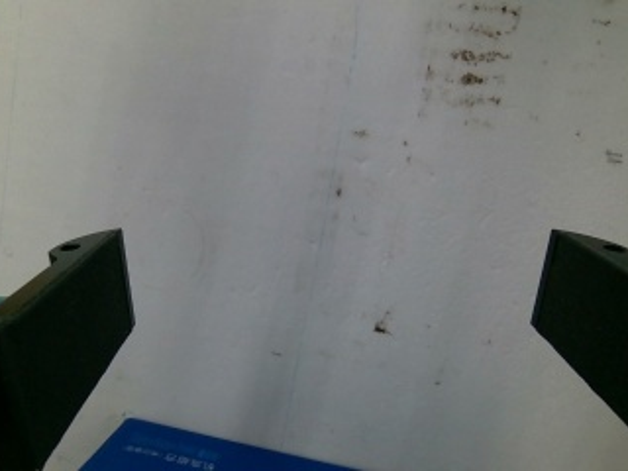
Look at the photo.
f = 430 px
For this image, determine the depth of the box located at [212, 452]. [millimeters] 225mm.
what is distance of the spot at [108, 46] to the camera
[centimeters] 21.9cm.
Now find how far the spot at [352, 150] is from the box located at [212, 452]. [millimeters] 176mm.
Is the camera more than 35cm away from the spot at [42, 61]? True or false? False.
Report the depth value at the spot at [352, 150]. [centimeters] 22.0cm.
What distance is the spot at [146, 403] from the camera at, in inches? 9.4in.
